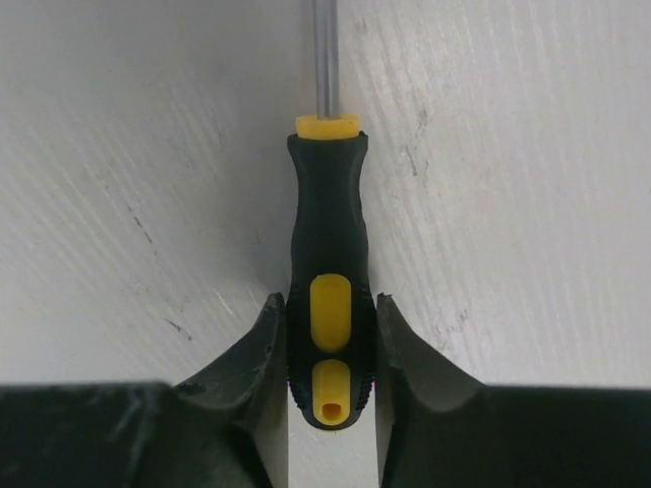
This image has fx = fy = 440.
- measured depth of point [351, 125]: 4.7 inches
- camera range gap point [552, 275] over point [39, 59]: 1.7 inches
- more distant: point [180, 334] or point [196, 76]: point [180, 334]
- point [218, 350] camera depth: 6.6 inches
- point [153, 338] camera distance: 6.4 inches
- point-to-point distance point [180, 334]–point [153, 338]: 0.4 inches
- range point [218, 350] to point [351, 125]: 3.9 inches
